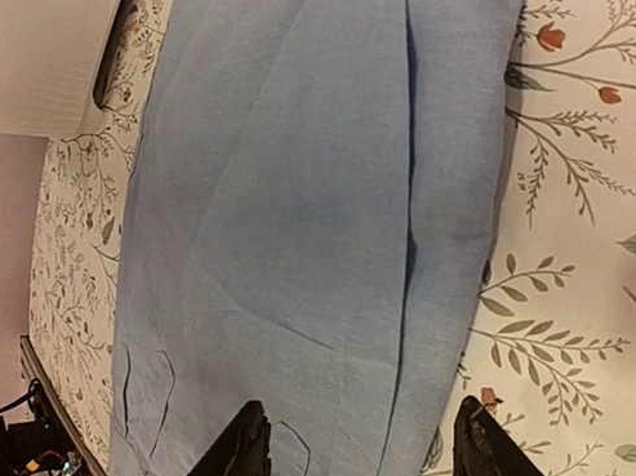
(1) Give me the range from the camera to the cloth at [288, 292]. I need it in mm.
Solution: ~190 mm
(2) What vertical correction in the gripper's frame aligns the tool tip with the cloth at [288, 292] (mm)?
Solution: 33 mm down
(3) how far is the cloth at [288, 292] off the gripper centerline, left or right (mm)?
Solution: 30 mm to the left
